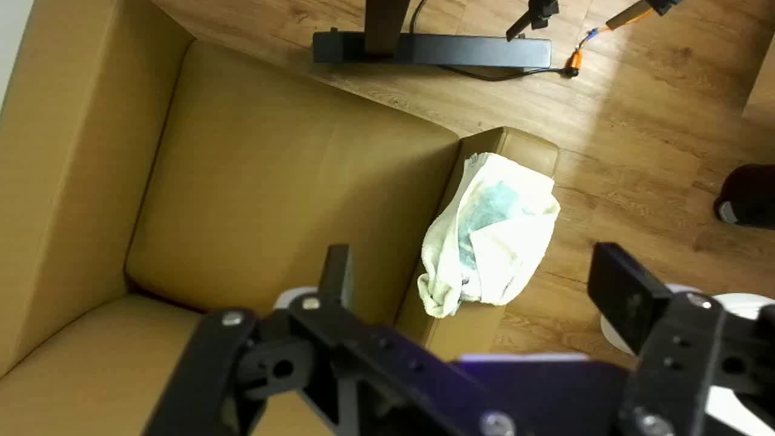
<question>What does the towel measure lengthwise? [cm]</question>
<answer>25.7</answer>
<question>At what distance from the camera does the towel appear? [cm]</question>
<answer>64.8</answer>
<question>how wide is the towel, more than 35 cm?</question>
<answer>No.</answer>
